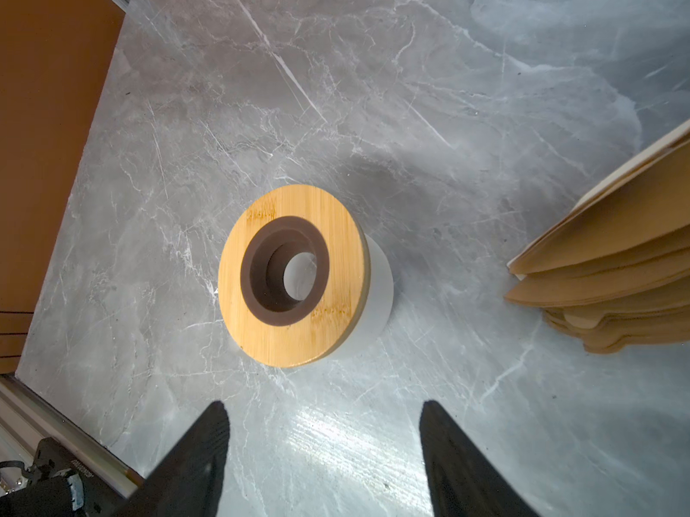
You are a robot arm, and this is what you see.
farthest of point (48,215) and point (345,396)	point (48,215)
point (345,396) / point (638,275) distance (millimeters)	194
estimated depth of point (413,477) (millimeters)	213
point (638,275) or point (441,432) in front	point (441,432)
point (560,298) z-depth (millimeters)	170
